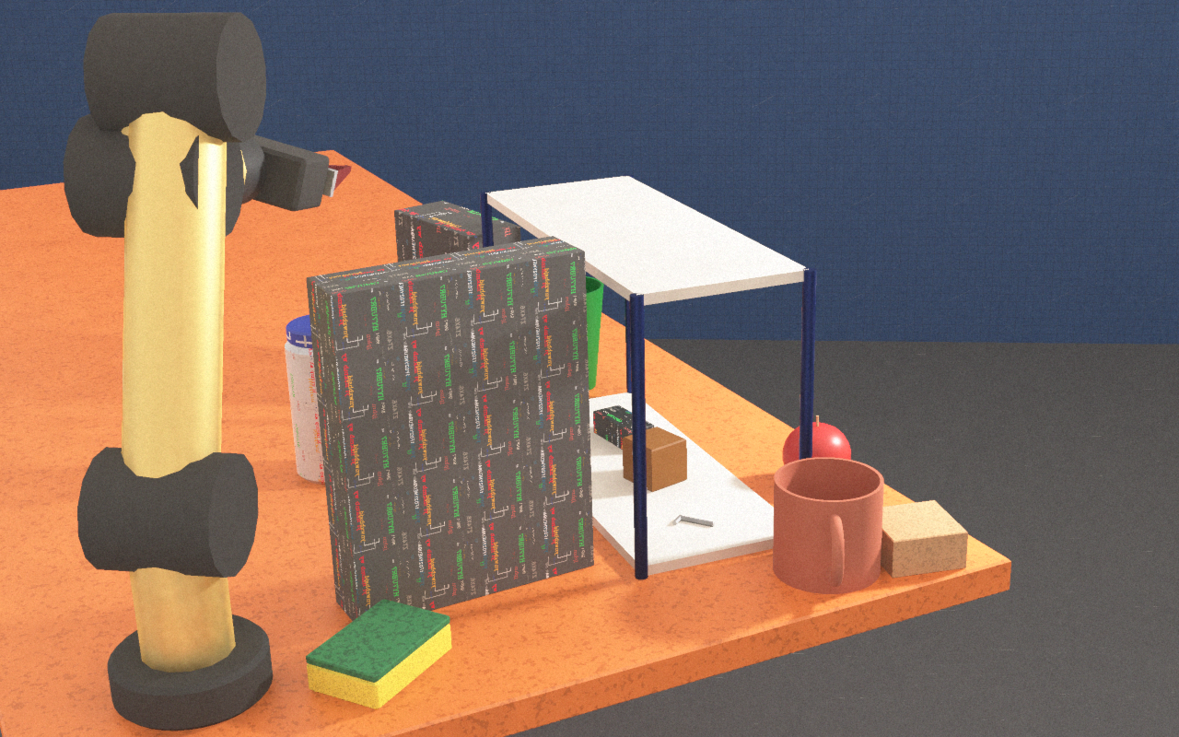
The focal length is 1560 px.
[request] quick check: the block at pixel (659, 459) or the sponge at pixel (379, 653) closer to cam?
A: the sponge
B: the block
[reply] A
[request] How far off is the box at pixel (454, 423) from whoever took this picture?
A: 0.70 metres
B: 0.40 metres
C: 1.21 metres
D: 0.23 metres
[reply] C
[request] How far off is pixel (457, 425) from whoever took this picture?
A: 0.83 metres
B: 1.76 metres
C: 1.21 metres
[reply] C
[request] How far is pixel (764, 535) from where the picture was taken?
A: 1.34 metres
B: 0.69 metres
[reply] A
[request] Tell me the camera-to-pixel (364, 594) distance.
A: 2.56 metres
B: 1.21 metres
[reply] B
